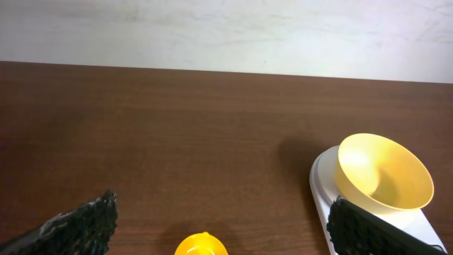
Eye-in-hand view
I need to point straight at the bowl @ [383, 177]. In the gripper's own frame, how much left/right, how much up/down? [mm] right 237 millimetres, down 147 millimetres
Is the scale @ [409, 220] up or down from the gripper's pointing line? down
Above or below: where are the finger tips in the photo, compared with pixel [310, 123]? below
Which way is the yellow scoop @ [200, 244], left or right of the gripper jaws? left
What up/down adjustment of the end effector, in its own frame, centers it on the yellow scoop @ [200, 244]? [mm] down 177 millimetres
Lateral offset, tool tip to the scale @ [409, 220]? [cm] right 25 centimetres
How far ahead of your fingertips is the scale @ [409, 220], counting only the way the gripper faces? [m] 0.16 metres
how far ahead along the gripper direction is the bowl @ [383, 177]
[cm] 21 centimetres
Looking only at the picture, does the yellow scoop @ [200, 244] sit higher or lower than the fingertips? lower
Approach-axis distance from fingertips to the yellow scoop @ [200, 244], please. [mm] 117 millimetres
